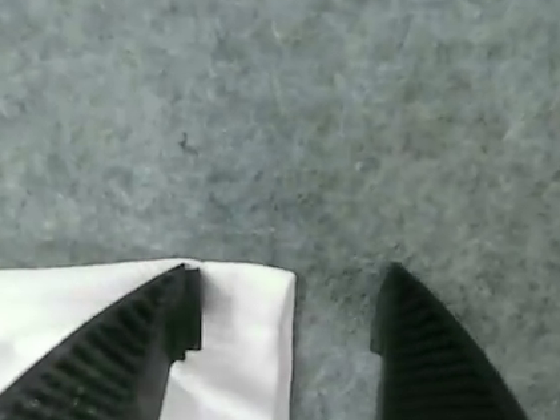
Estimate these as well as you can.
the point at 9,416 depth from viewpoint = 86 mm
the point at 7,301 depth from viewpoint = 120 mm
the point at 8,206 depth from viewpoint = 115 mm
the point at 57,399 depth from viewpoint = 90 mm
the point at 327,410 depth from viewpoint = 133 mm
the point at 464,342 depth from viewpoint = 106 mm
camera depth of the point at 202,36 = 109 mm
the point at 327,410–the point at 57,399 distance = 63 mm
